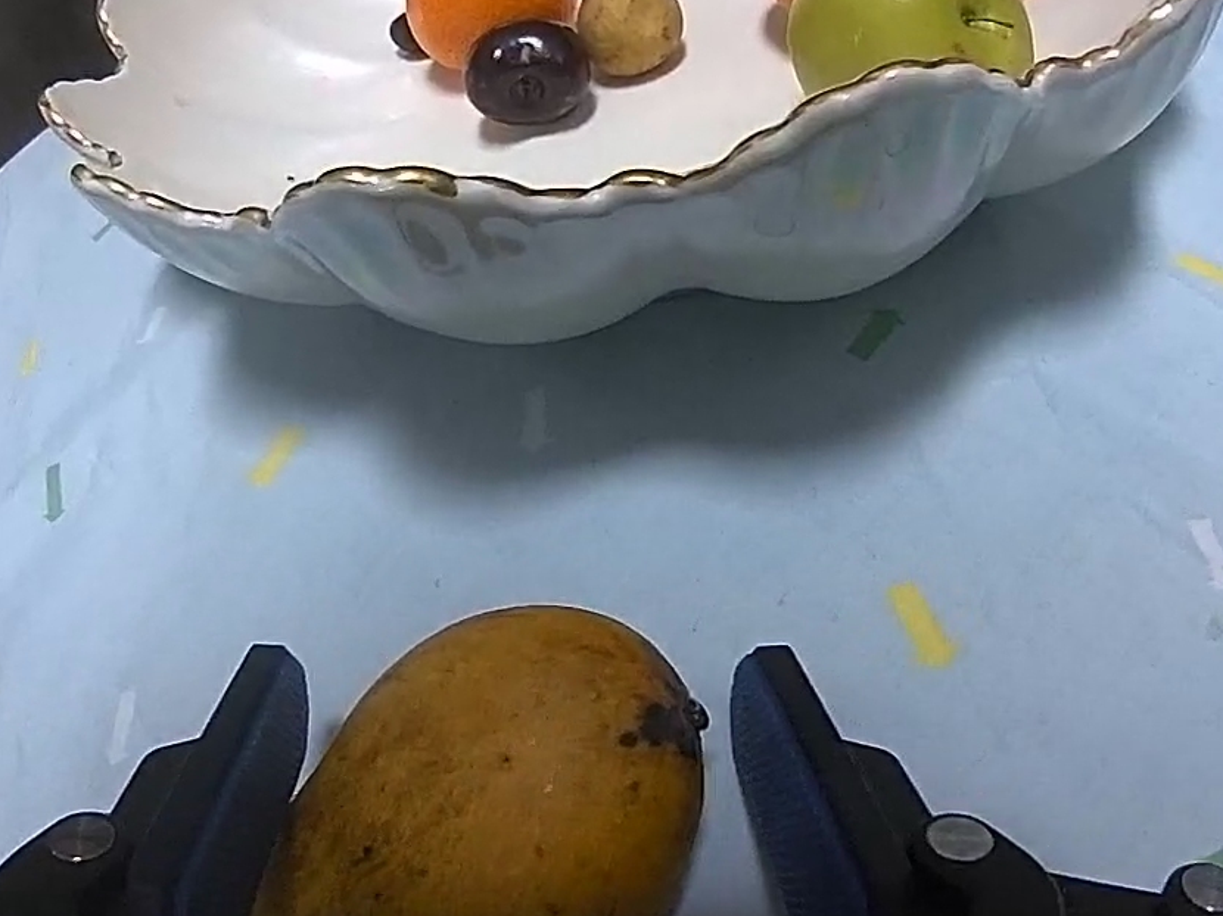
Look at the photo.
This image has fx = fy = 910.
### Going by the picture, should the green apple be shifted left or right to make it more off-centre?
right

### If you cropped inward from the left edge of this photo, which would be cut off first, the green apple or the dark plum?
the dark plum

### Is it correct to say that the yellow-orange mango sits farther from the camera than the dark plum?
no

### If the dark plum were used as a stand-in for the size of the yellow-orange mango, would that overestimate or underestimate the size of the yellow-orange mango?
underestimate

